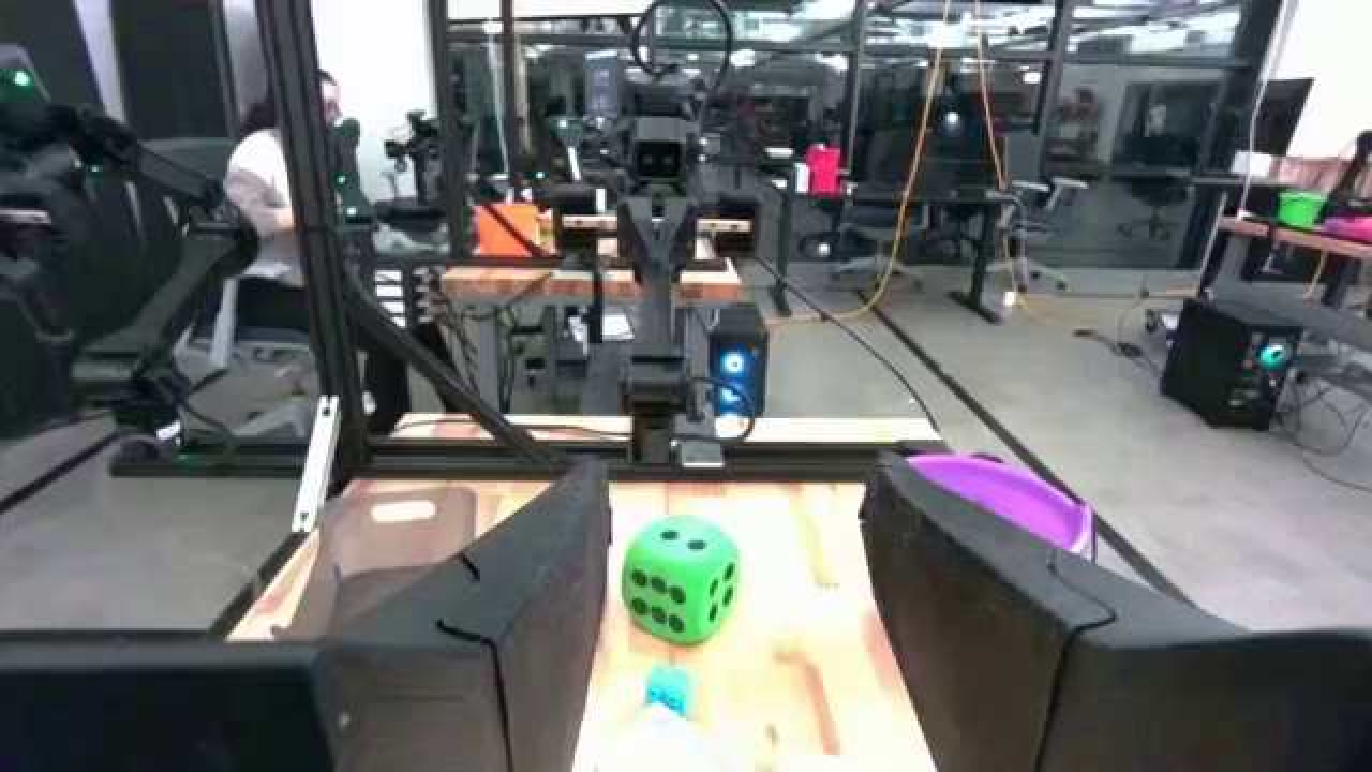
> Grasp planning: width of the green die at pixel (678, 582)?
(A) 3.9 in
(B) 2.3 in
A
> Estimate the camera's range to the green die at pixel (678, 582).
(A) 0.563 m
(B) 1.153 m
A
